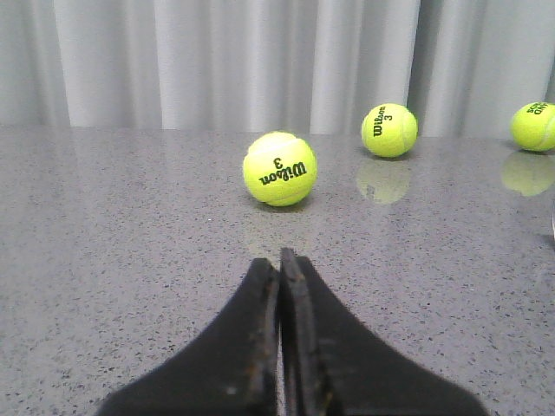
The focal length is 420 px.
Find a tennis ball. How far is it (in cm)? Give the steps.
Pixel: (280, 166)
Opposite edges: (247, 153), (311, 185)
Size in pixels = √((311 − 247)² + (185 − 153)²) = 72 px
Real size ≈ 6.4 cm
Depth = focal length × real size / size in pixels = 420 × 6.4 / 72 = 37.3 cm
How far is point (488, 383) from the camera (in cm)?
20.7
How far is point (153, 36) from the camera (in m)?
0.62
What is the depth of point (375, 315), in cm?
25.3
